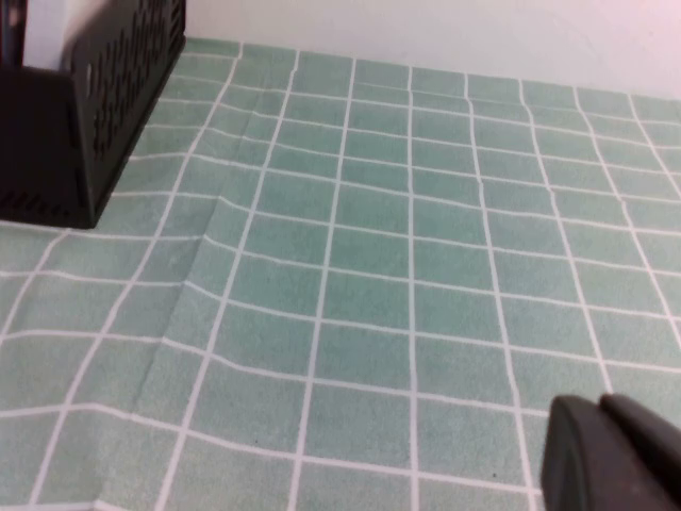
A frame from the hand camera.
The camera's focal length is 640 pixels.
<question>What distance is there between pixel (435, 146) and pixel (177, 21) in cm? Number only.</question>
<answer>21.6</answer>
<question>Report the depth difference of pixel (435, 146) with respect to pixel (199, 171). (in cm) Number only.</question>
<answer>6.5</answer>
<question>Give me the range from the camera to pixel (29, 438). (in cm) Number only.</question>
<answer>24.7</answer>
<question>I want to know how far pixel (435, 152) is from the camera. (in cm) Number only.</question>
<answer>45.0</answer>
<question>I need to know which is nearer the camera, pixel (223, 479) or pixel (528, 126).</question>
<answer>pixel (223, 479)</answer>
